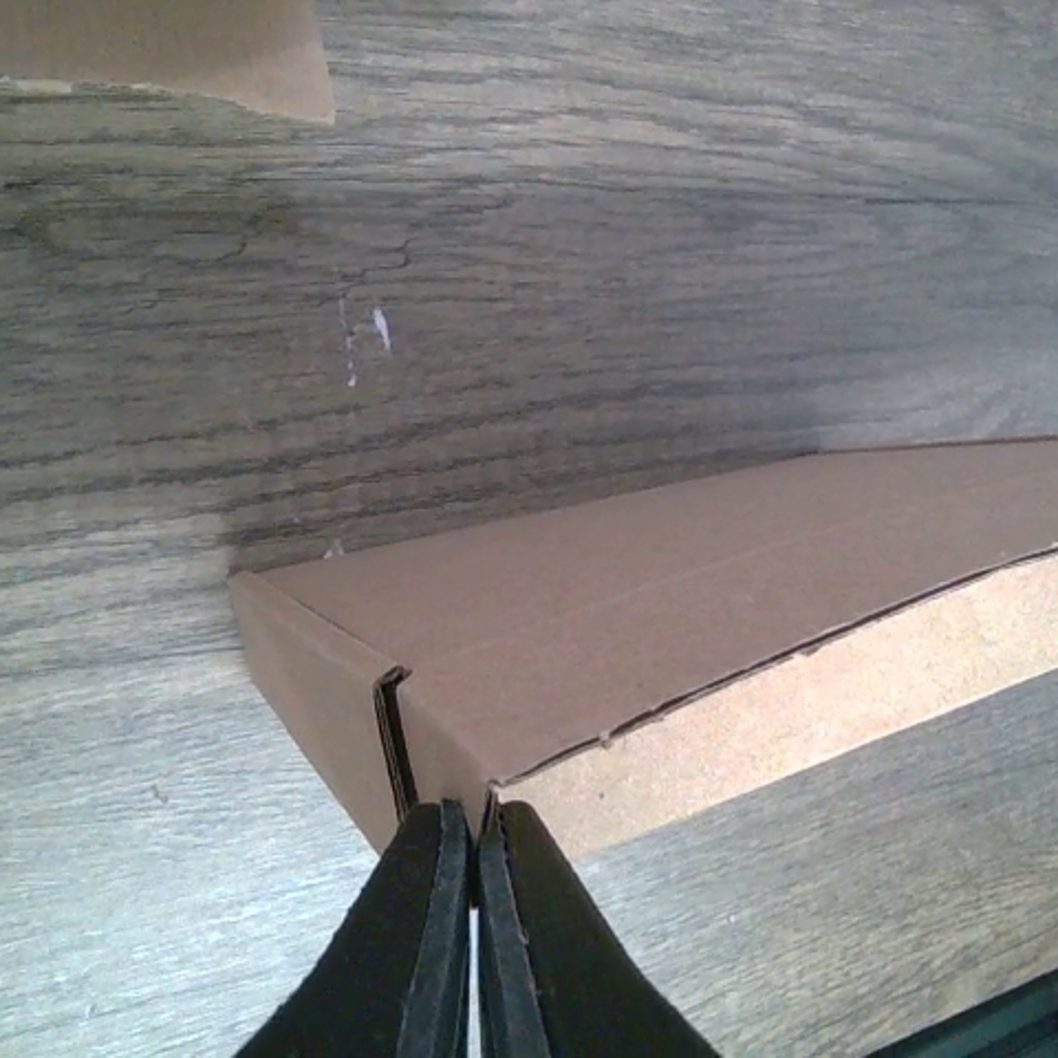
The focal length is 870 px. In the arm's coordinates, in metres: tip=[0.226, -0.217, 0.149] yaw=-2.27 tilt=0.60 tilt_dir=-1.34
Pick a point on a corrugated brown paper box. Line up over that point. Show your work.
Corrugated brown paper box: pixel (622, 662)
Spot straight below the gripper: (390, 785)
Offset right in the picture ≈ 0.028 m
Offset up in the picture ≈ 0.018 m
Picture right, in the arm's axes = (cos(yaw), sin(yaw)) = (cos(-2.27), sin(-2.27)) = (-0.644, -0.765)
Picture up, in the arm's axes = (-sin(yaw), cos(yaw)) = (0.765, -0.644)
Move = offset right · picture right + offset up · picture up = 0.028 · (-0.644, -0.765) + 0.018 · (0.765, -0.644) = (-0.004, -0.033) m
New position = tip + move = (0.226, -0.217) + (-0.004, -0.033) = (0.222, -0.250) m
Distance to move = √((-0.004)² + (-0.033)²) = 0.033 m
Lined up already (within 0.02 m)? 0.033 ≥ 0.02, so no
